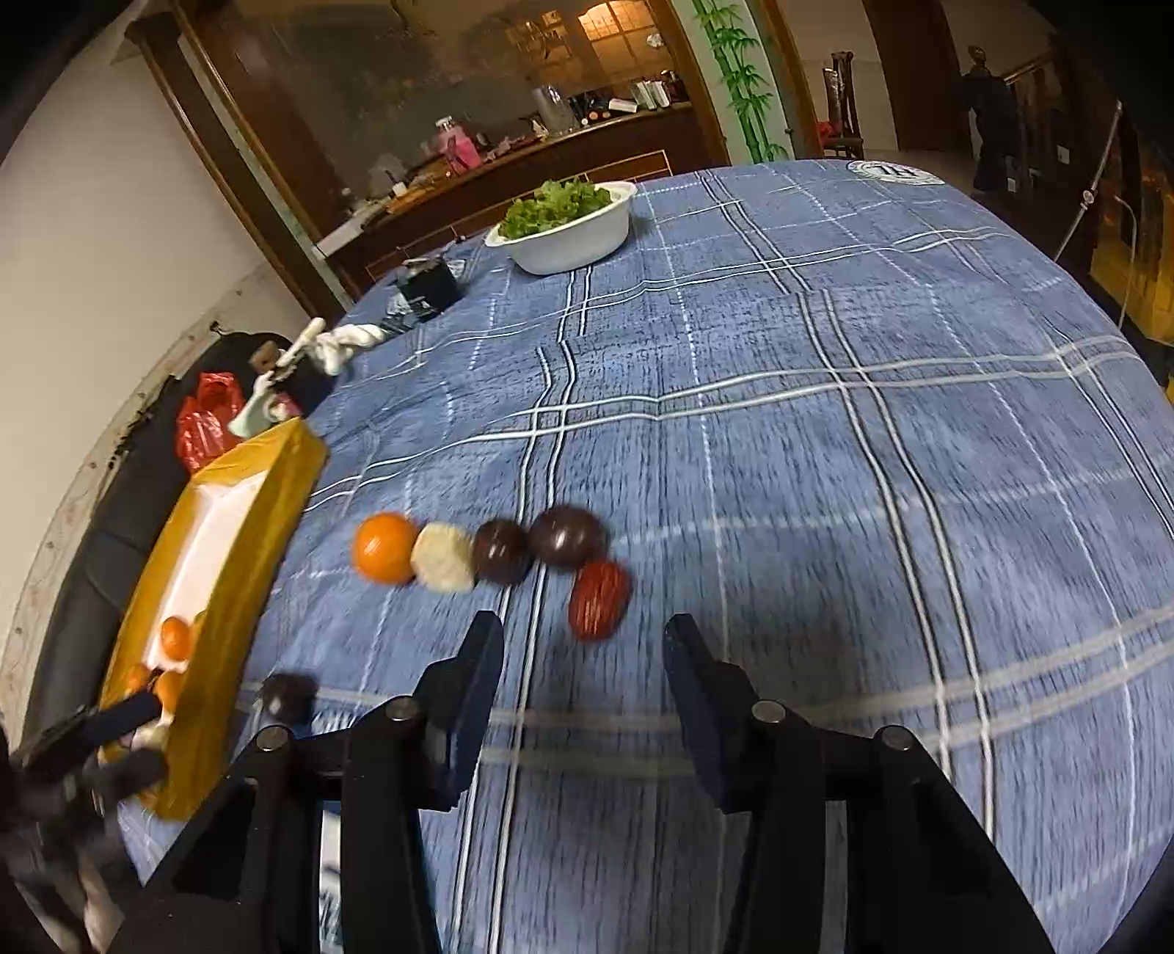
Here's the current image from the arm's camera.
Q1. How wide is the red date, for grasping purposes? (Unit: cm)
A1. Around 2 centimeters.

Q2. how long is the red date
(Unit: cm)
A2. Around 3 centimeters.

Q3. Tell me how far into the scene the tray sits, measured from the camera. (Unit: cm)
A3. Around 22 centimeters.

